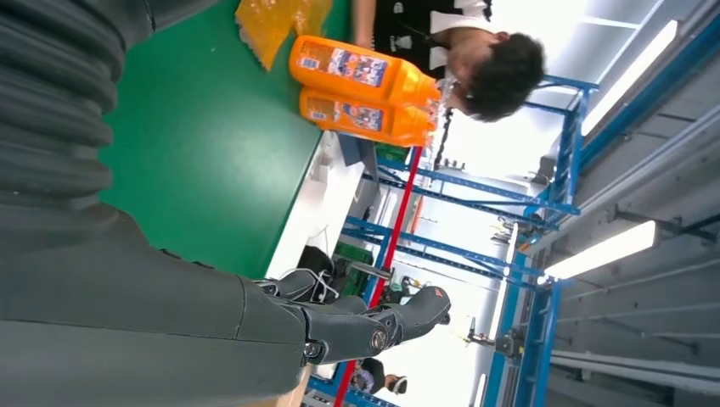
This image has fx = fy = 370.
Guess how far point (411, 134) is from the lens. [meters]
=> It's roughly 0.706 meters from the lens.
